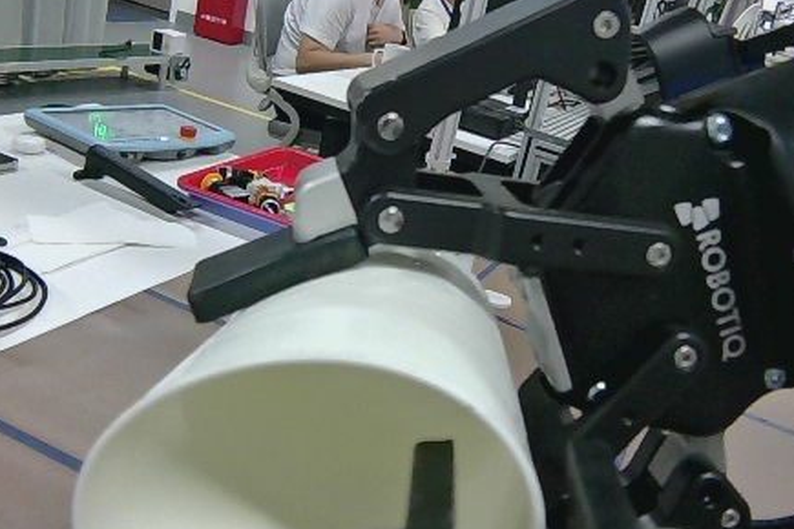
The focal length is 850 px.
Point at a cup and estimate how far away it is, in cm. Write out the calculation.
Location: (263, 458)
Edge pixels: (105, 433), (525, 437)
Apparent size = sqrt((525 - 105)^2 + (437 - 433)^2) = 420 px
Physical size ≈ 7.4 cm
Depth = focal length * physical size / apparent size = 850 * 7.4 / 420 = 15.0 cm
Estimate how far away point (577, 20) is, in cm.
17.2
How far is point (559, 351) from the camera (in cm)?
18.9
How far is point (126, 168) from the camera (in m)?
1.25
